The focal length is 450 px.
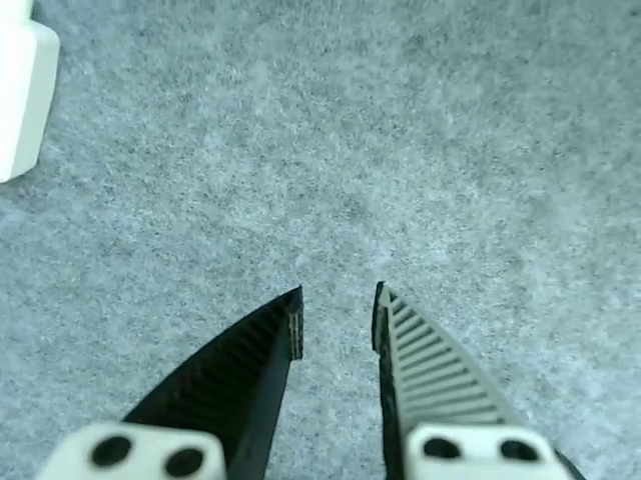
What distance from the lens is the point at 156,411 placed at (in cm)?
8.3

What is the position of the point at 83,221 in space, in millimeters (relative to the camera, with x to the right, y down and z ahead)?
(-87, -7, 166)

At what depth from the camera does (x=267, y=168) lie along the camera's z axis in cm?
15.8

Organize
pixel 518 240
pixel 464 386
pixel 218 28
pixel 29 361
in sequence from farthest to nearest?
pixel 29 361, pixel 518 240, pixel 218 28, pixel 464 386

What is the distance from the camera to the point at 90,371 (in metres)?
0.193

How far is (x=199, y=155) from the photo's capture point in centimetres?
15.6

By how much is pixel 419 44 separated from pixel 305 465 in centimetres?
18.7

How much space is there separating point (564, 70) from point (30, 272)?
0.667 feet

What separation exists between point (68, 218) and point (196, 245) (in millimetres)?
47

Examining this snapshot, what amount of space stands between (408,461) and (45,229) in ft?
0.506

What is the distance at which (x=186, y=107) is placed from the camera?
15.0cm

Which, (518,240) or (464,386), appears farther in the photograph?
(518,240)

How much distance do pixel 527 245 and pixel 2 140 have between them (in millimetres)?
180

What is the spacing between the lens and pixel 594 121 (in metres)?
0.153

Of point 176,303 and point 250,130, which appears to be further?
point 176,303

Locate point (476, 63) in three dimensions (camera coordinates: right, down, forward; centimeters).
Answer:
(5.0, -5.7, 14.5)

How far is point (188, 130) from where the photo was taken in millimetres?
153

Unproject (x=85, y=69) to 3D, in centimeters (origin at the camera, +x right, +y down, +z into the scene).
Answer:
(-7.5, -5.5, 14.6)

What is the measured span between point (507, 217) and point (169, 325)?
0.138 meters

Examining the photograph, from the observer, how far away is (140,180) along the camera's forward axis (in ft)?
0.525

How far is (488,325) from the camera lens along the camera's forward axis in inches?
7.25

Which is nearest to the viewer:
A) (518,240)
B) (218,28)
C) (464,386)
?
(464,386)

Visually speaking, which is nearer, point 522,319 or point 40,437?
point 522,319
